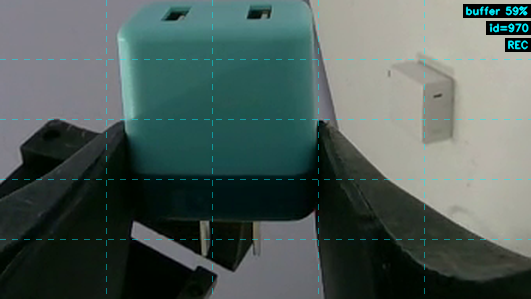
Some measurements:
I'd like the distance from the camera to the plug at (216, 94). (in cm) 12.4 centimetres
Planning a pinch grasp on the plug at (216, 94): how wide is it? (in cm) 3.9 centimetres
